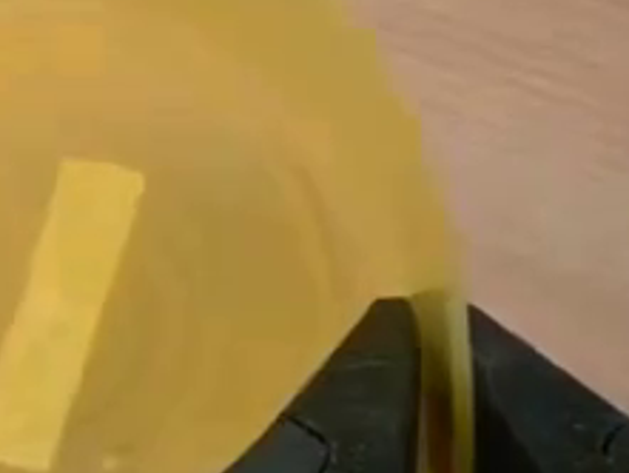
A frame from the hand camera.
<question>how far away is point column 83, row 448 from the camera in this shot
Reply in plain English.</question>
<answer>The estimated depth of point column 83, row 448 from the camera is 5.3 in.</answer>
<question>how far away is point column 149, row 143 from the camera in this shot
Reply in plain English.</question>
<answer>The estimated depth of point column 149, row 143 from the camera is 5.1 in.</answer>
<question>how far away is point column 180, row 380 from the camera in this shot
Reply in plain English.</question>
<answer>The estimated depth of point column 180, row 380 from the camera is 5.2 in.</answer>
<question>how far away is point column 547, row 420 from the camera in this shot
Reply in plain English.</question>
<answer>The estimated depth of point column 547, row 420 from the camera is 2.9 in.</answer>
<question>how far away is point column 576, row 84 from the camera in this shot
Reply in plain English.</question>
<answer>The estimated depth of point column 576, row 84 from the camera is 6.0 in.</answer>
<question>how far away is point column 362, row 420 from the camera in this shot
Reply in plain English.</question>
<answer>The estimated depth of point column 362, row 420 from the camera is 3.0 in.</answer>
